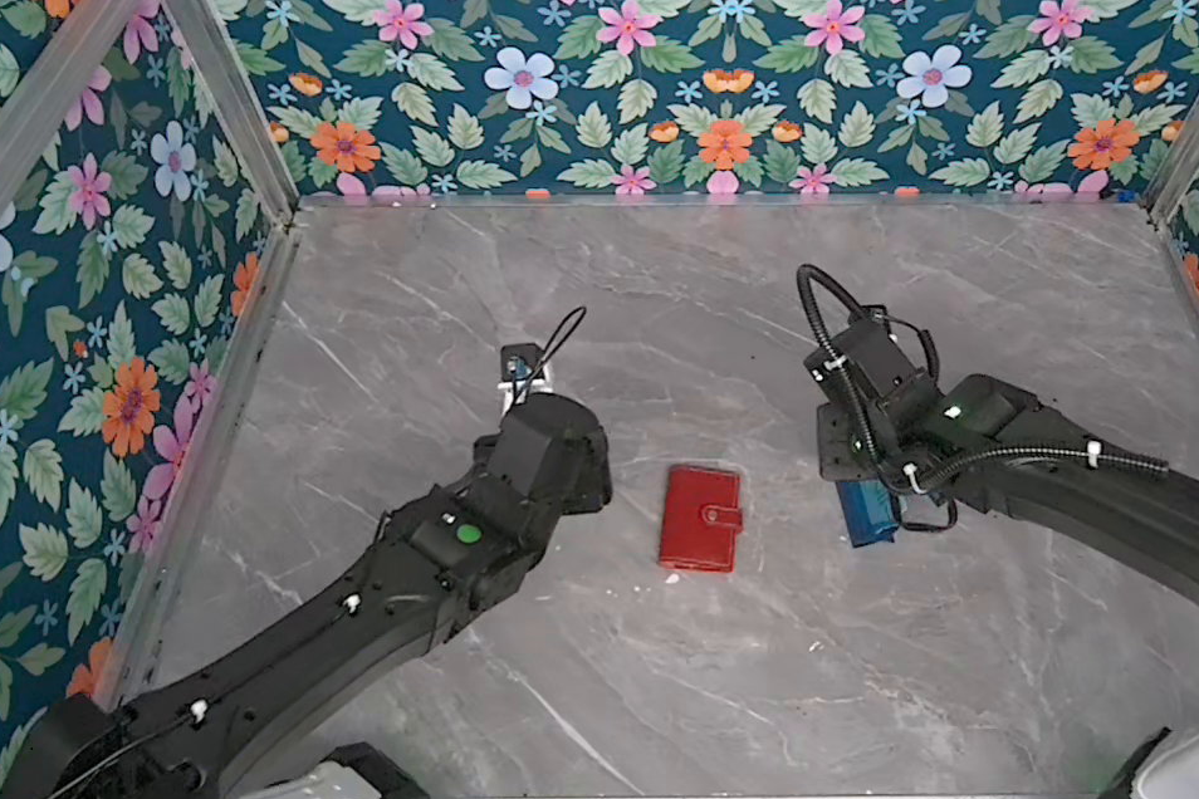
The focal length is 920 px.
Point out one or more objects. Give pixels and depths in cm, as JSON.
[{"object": "red leather card holder", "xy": [700, 509], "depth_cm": 93.2}]
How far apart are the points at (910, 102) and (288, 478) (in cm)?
84.8
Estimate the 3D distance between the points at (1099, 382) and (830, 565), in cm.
39.7
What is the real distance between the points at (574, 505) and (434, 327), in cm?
42.1
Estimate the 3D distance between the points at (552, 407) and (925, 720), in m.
0.468
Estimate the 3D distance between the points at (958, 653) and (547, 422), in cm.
49.0
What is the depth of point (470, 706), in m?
0.846
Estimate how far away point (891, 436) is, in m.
0.644
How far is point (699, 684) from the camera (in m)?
0.854
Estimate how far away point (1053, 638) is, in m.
0.874
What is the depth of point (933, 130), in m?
1.188
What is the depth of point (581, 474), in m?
0.762
